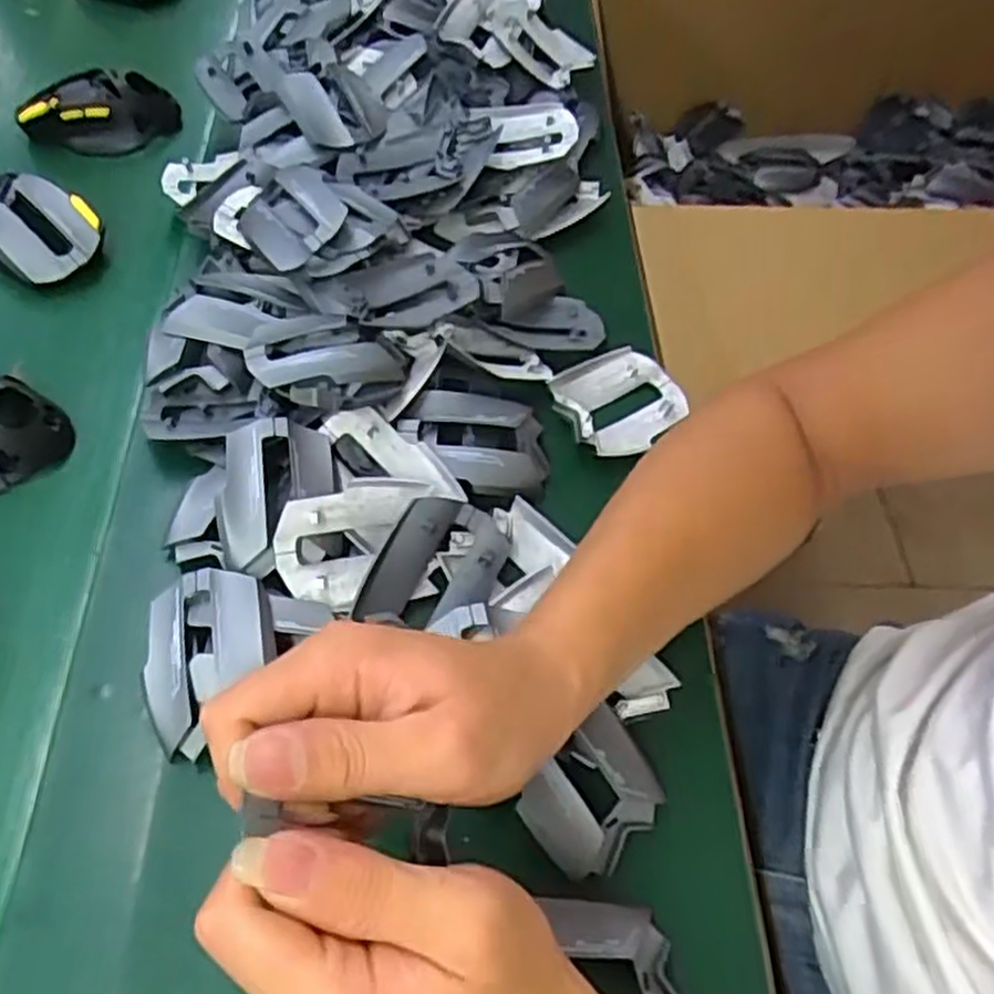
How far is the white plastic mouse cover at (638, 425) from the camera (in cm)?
47.1
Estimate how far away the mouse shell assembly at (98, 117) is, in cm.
61.7
